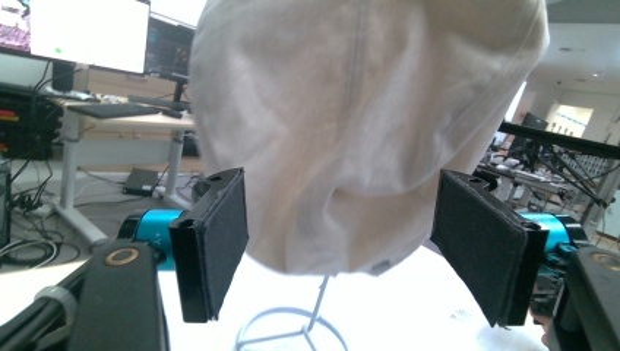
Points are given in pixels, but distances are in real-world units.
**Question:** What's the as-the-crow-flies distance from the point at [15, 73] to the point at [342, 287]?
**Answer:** 3.13 metres

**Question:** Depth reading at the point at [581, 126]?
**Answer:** 4.84 metres

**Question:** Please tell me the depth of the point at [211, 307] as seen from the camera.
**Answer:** 0.07 metres

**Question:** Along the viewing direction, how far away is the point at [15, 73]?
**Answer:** 2.42 metres

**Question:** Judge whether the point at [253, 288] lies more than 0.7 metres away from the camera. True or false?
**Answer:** false

